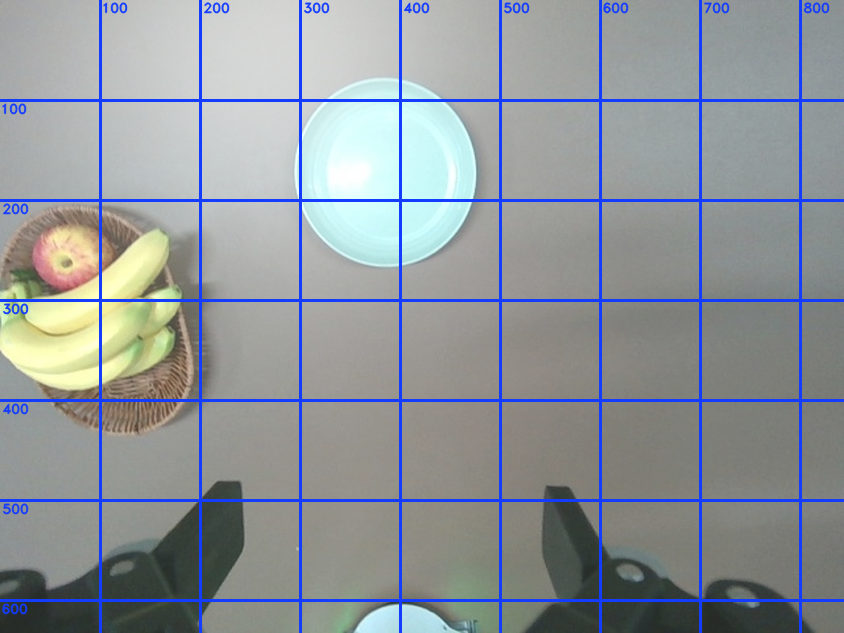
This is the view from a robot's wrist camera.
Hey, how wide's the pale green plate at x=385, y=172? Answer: Approximately 19.9 cm
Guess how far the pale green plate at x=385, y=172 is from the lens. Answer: Approximately 57.6 cm
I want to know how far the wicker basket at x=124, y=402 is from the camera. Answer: Approximately 64.2 cm
